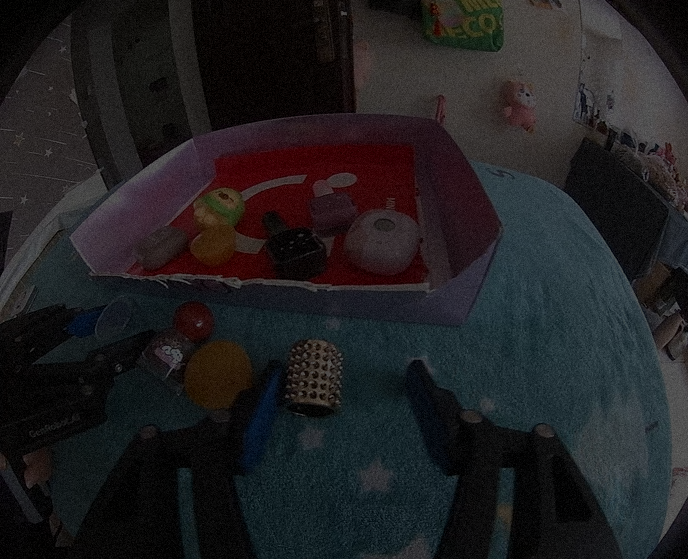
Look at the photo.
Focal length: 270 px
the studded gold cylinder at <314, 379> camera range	10.4 centimeters
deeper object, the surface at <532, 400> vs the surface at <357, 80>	the surface at <357, 80>
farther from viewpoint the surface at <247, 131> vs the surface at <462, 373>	the surface at <247, 131>
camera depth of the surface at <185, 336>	12.4 centimeters
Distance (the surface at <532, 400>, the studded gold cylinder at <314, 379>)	11.2 centimeters
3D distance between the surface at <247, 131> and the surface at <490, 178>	30.3 centimeters
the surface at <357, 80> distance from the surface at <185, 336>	112.6 centimeters
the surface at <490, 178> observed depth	26.7 centimeters
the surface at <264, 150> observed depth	27.1 centimeters
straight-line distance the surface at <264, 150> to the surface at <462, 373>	30.6 centimeters
